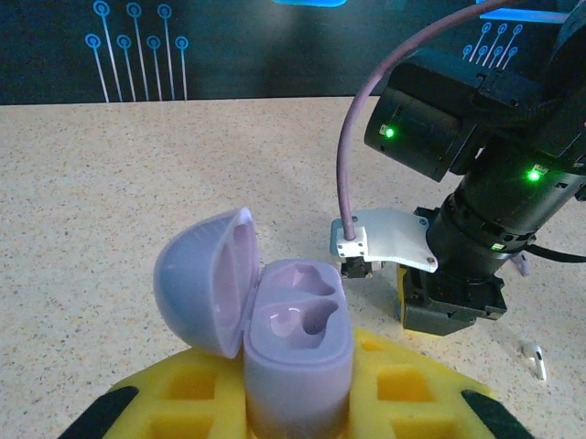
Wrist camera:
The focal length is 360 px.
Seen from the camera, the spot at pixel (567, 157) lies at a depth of 7 inches.
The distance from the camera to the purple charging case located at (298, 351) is 2 inches.
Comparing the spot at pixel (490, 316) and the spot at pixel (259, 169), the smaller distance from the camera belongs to the spot at pixel (490, 316).
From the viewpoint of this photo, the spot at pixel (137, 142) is 18 inches away.
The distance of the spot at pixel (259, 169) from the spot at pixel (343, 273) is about 9 inches.
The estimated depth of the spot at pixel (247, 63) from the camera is 21 inches.
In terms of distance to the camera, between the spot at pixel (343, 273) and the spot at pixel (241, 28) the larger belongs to the spot at pixel (241, 28).
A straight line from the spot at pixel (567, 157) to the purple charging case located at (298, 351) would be 7 inches long.
